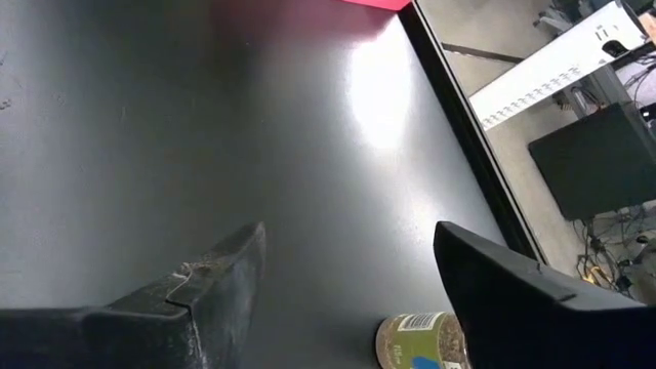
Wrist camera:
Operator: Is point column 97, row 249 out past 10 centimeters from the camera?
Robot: Yes.
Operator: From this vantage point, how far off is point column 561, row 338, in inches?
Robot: 2.3 inches from the camera.
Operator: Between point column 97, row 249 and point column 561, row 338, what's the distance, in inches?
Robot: It comes to 8.4 inches.
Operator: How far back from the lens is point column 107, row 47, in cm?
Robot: 23.3 centimeters from the camera.
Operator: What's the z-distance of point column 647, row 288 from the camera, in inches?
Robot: Its depth is about 93.0 inches.
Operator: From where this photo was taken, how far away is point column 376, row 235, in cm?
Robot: It's 29.4 centimeters away.
